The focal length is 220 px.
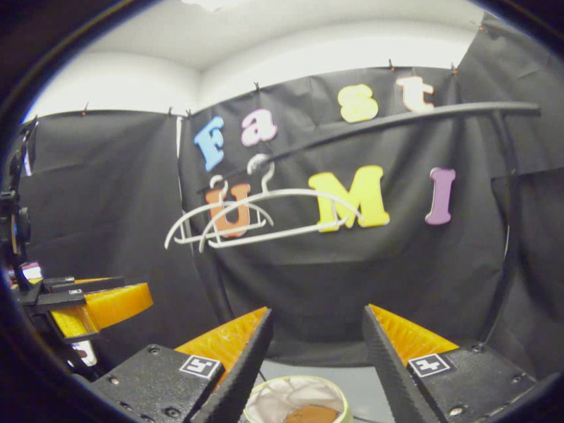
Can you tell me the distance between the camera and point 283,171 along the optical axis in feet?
3.434

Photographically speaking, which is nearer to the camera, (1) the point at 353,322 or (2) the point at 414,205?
(2) the point at 414,205

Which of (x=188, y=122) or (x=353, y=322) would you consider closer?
(x=353, y=322)

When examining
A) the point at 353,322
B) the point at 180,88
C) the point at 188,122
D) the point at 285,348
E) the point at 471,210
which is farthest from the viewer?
the point at 180,88

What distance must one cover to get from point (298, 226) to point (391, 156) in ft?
1.896

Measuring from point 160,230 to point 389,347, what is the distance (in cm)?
125.4

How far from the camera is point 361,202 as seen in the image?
911 mm

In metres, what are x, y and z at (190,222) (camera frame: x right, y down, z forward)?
(-0.573, 0.069, 1.249)

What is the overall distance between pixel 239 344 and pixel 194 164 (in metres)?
1.326

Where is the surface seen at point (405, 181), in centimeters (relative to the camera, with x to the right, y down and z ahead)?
(54.6, -16.4, 84.7)

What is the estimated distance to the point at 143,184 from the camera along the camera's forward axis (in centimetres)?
102.3

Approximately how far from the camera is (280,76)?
4.153 ft

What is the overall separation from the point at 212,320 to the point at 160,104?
74.15 inches

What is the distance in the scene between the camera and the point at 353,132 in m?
0.263

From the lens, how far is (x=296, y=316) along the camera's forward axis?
1064 mm

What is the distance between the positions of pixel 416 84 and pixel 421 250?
1001 millimetres

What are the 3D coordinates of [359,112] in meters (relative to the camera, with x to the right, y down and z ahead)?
(0.357, -0.566, 0.910)

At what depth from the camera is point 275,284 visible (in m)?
1.084

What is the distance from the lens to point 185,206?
4.126 feet

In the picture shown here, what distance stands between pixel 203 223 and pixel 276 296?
24.76 inches

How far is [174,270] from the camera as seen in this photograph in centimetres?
110.2

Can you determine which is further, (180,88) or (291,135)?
(180,88)

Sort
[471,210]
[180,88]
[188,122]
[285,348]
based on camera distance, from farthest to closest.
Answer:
[180,88] → [188,122] → [285,348] → [471,210]
